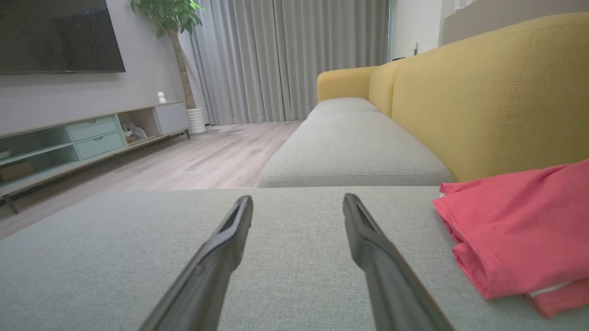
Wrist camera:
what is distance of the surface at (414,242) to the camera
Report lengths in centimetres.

27.4 cm

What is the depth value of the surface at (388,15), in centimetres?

290.7 cm

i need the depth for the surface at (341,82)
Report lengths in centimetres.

257.0 cm

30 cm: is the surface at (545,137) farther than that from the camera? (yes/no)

yes

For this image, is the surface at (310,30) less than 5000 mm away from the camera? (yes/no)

yes

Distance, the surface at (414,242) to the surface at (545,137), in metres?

0.432 m

